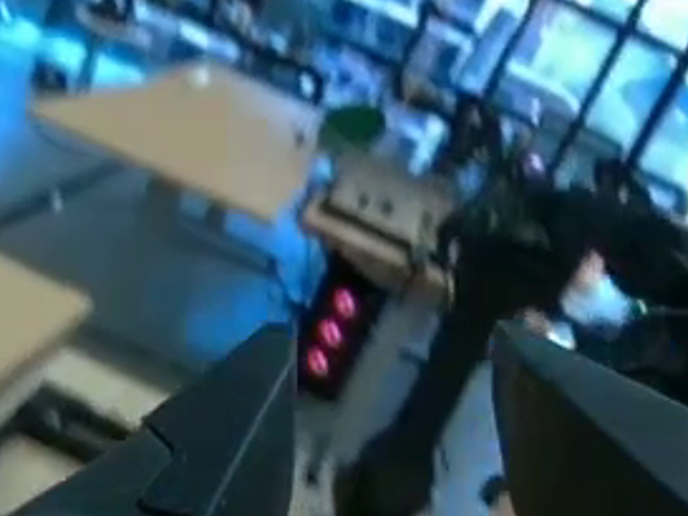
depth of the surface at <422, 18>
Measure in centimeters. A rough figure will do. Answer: Roughly 431 centimeters
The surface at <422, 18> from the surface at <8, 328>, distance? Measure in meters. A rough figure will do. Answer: Roughly 3.64 meters
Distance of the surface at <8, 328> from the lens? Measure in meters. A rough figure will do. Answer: Roughly 1.05 meters
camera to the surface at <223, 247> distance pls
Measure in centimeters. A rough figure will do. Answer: Roughly 361 centimeters
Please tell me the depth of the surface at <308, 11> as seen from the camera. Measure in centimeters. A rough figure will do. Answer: Roughly 437 centimeters
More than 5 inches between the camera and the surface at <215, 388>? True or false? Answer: False
